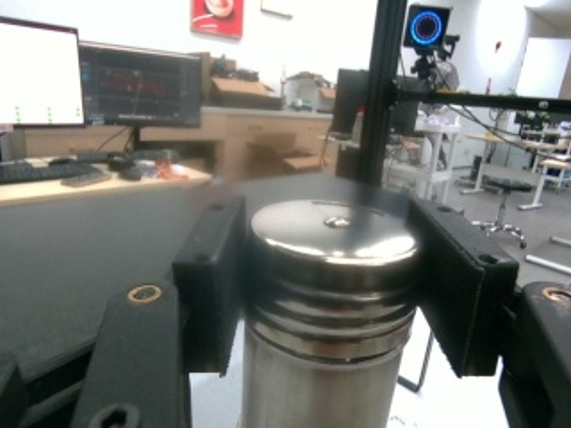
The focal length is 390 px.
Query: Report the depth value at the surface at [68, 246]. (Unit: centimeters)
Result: 23.1 cm or so.
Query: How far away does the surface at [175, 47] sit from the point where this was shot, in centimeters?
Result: Estimated at 299.9 cm.
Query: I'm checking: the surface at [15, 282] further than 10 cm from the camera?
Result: Yes.
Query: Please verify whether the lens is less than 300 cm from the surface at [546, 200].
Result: No.
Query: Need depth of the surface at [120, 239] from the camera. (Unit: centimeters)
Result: Around 24.8 cm.
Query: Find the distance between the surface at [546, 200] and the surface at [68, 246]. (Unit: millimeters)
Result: It's about 5389 mm.
